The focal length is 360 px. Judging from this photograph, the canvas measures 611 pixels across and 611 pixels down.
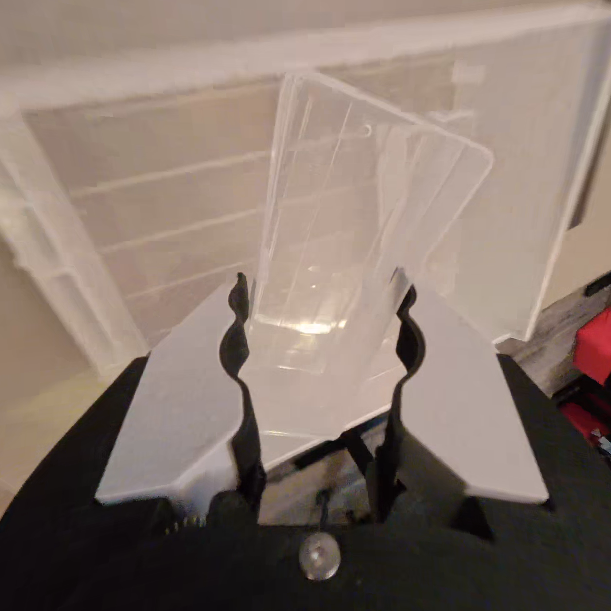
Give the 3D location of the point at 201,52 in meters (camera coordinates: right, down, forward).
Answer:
(-0.053, -0.132, 0.191)

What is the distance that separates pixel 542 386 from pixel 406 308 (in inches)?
111.96

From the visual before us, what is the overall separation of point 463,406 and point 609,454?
3409 millimetres

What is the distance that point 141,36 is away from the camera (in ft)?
0.589

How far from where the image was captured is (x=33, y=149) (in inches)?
7.29

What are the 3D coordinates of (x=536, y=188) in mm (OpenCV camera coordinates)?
(151, -75, 225)

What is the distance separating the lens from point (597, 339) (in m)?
2.035

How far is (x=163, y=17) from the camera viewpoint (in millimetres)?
179

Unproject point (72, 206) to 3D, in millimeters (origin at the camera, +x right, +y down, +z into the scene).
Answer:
(-126, -54, 203)

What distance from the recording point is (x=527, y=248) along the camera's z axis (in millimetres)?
245

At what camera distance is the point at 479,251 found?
0.923 ft

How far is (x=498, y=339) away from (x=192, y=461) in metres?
0.276

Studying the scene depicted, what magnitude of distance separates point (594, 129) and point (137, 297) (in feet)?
0.943

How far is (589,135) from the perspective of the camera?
18.8 centimetres

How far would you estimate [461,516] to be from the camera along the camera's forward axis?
63mm

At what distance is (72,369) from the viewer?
9.89 inches

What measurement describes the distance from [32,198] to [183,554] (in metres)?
0.208
